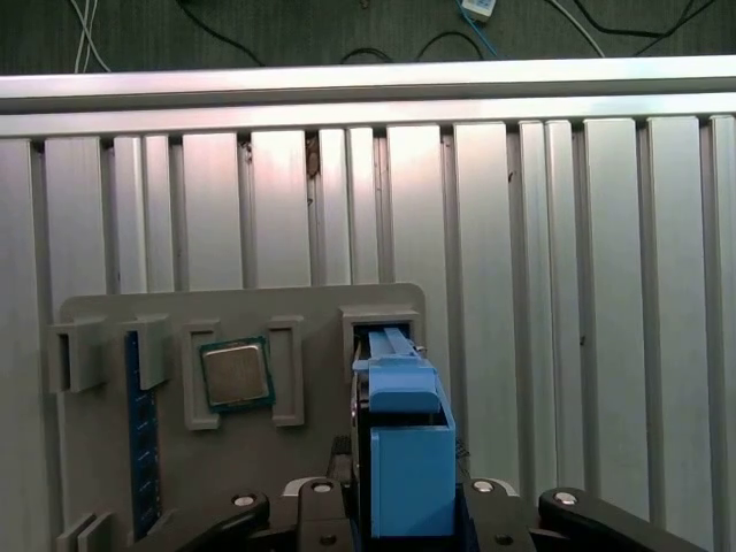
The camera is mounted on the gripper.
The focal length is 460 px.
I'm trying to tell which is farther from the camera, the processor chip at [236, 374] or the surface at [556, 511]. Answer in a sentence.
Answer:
The processor chip at [236, 374] lies farther out.
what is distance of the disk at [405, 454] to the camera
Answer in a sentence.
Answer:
The camera is 4.3 inches from the disk at [405, 454].
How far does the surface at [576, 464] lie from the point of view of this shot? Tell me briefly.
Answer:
Maybe 10.9 inches.
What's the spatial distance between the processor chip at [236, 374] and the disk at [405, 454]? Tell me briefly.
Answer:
Roughly 6.3 inches in a straight line.
